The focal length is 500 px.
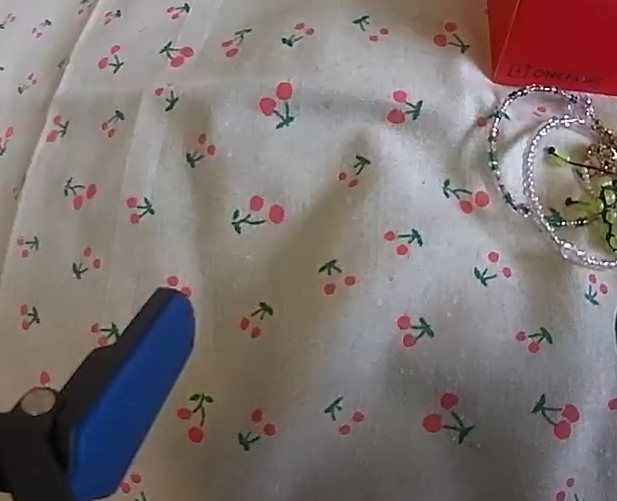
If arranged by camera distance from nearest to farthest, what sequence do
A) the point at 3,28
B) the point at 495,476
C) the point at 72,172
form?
the point at 495,476 < the point at 72,172 < the point at 3,28

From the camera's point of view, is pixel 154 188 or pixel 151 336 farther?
pixel 154 188

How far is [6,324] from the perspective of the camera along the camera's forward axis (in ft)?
0.599

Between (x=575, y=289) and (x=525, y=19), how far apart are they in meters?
0.098

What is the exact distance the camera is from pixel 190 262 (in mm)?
176

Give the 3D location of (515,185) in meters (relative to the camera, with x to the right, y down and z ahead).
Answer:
(0.076, -0.023, 0.172)

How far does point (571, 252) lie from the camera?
6.38 inches

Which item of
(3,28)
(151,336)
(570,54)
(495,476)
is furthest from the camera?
(3,28)

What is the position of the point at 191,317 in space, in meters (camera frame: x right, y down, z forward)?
(-0.027, 0.016, 0.113)

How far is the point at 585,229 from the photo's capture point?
0.165m

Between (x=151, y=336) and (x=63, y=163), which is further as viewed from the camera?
(x=63, y=163)

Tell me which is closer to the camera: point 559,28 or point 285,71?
point 559,28

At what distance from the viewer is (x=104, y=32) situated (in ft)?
0.724

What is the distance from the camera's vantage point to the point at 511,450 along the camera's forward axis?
5.58 inches

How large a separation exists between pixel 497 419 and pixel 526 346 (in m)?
0.026

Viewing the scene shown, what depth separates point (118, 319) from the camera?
175 mm

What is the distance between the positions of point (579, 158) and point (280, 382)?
140 mm

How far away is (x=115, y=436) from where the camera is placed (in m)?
0.080

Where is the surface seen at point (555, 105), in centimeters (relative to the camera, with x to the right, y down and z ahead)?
(10.1, -5.8, 18.1)

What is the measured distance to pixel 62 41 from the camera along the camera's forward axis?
0.227 m

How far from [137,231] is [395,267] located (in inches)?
3.76

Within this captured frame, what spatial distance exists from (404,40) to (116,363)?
16.1 cm

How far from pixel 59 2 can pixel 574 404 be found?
31.3 cm
